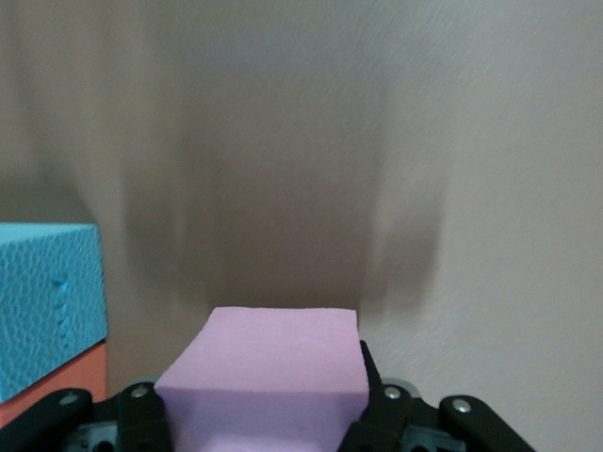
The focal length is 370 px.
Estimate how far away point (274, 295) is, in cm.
17.3
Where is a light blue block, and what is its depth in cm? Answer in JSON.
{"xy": [53, 311], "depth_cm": 15.4}
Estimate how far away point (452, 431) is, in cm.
10.1
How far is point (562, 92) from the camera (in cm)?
14.4
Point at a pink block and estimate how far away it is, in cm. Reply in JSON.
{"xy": [268, 380], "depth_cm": 11.4}
